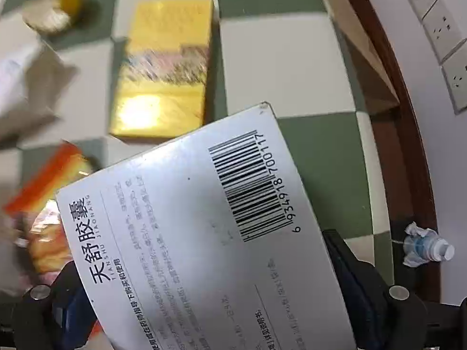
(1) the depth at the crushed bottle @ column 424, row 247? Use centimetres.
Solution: Looks like 43.5 centimetres.
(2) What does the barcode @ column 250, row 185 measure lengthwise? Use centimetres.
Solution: around 2.6 centimetres
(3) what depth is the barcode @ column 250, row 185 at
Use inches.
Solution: 2.9 inches or so.
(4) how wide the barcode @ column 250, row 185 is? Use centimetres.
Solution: Around 1.3 centimetres across.
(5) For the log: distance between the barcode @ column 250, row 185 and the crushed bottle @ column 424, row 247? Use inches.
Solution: About 21.6 inches apart.
